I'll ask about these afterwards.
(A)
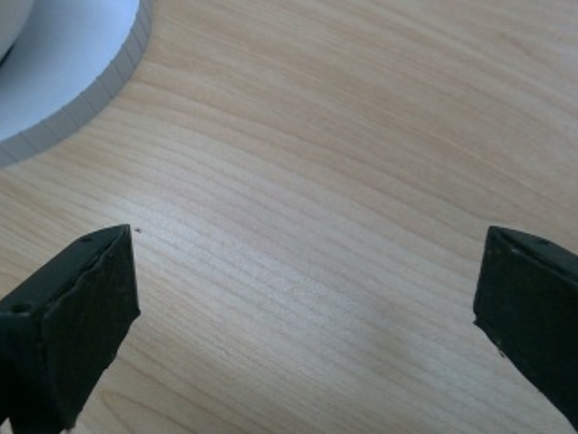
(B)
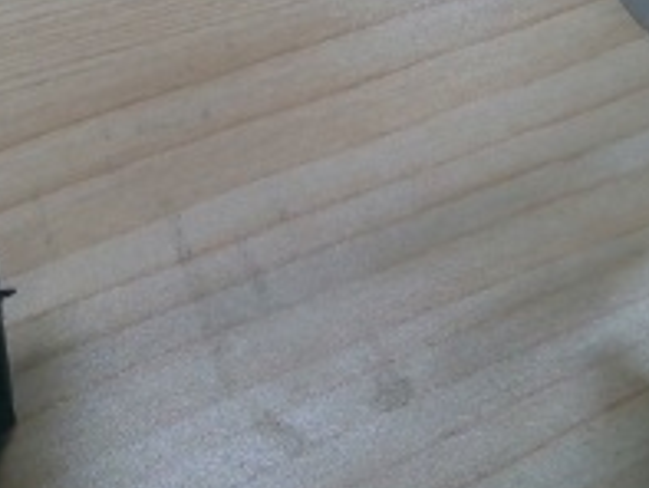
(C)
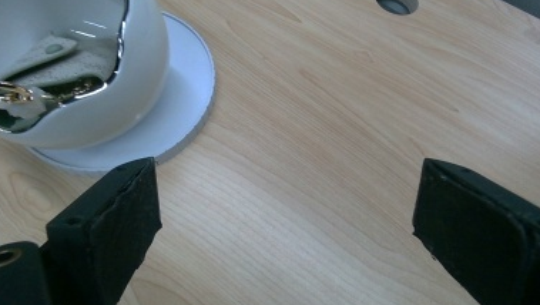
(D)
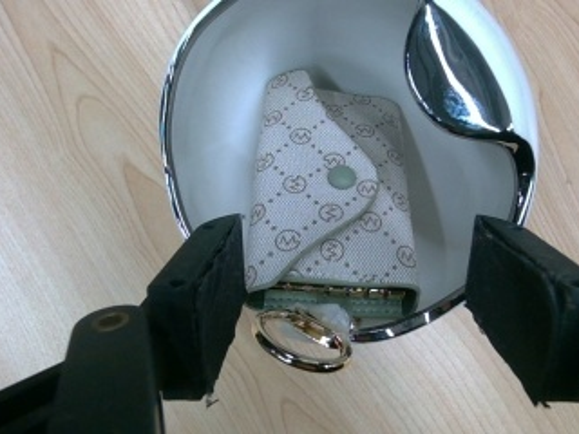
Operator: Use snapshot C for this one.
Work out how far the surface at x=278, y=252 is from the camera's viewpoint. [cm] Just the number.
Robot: 22
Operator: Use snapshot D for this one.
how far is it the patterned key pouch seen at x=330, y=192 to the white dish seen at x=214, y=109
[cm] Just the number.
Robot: 6
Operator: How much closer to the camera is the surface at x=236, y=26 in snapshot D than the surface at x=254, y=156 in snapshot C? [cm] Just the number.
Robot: 10
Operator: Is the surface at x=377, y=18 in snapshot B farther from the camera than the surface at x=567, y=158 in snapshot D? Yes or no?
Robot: no
